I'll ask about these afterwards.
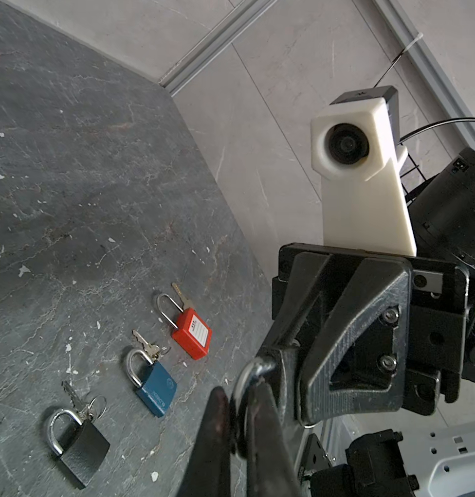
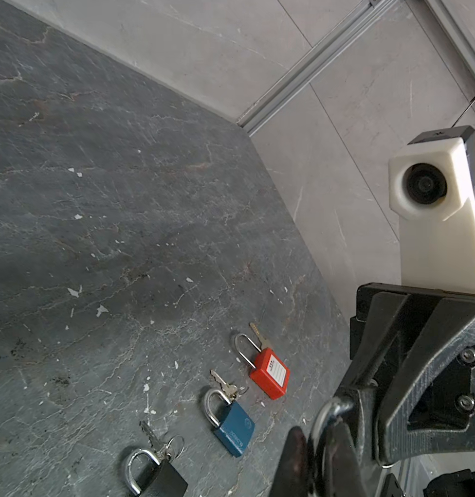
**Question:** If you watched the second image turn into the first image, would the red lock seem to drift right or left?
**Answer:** left

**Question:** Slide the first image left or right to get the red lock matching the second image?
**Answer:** right

